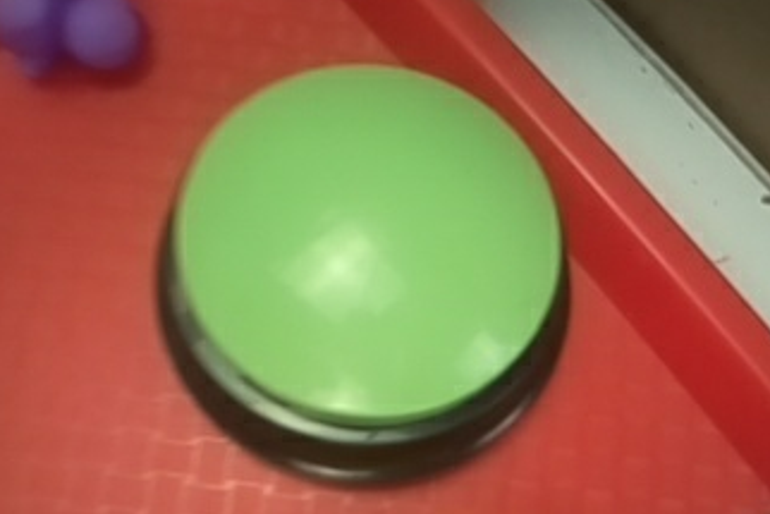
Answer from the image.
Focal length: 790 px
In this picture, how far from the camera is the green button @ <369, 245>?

About 5.4 in

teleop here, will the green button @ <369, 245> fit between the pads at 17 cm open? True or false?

True

